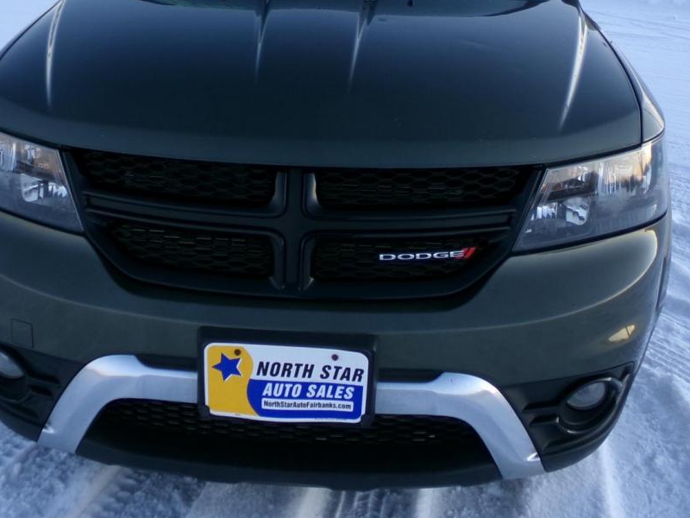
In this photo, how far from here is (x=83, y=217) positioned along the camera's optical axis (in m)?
1.64

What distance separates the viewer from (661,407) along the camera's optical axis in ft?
8.17

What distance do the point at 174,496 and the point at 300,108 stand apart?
104 cm

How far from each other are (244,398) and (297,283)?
9.8 inches

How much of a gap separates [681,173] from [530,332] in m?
3.48

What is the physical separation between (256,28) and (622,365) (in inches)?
45.6

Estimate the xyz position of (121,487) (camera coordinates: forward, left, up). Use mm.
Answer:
(2059, 564, -571)

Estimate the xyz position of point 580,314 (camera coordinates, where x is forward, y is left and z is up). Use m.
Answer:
(1.66, -0.47, -0.11)

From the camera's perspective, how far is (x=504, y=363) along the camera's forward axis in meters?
1.63

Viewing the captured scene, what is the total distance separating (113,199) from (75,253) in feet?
0.45

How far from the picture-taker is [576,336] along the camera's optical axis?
5.46 feet

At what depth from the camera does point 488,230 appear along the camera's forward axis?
163cm

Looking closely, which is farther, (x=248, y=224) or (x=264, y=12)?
(x=264, y=12)

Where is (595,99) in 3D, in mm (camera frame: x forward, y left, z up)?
(1783, -554, 354)

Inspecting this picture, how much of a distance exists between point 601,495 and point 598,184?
86 cm

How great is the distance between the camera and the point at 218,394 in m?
1.61

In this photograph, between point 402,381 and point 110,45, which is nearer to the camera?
point 402,381

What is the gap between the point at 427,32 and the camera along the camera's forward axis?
202 centimetres

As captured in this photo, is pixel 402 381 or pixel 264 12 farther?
pixel 264 12

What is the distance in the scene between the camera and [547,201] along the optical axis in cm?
165

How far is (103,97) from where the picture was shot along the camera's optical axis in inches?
66.0
